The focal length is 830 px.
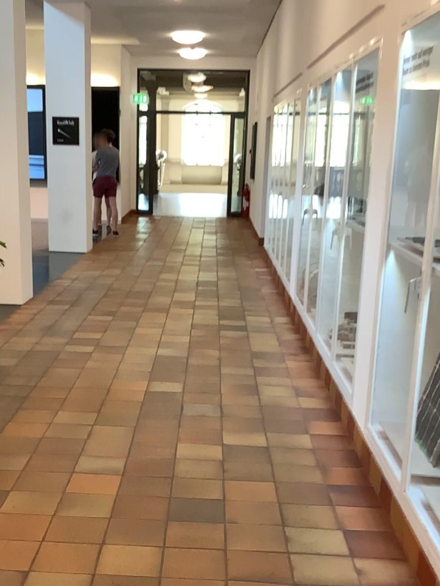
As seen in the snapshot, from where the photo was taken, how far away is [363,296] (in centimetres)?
468

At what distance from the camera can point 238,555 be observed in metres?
3.26

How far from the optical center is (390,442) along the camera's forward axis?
3.86 meters

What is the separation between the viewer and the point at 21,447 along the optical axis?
427 centimetres

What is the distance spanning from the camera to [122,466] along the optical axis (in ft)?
13.4

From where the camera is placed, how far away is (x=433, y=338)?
3.35m

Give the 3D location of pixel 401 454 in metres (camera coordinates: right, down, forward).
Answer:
(0.80, 0.71, 3.65)

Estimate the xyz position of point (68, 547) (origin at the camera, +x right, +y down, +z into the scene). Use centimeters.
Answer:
(-61, 103, 325)

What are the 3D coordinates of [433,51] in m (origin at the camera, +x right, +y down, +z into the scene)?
(1.01, -1.14, 4.13)

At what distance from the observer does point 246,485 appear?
396cm

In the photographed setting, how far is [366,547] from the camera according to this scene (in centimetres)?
337

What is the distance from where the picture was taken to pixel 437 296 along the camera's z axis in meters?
3.38
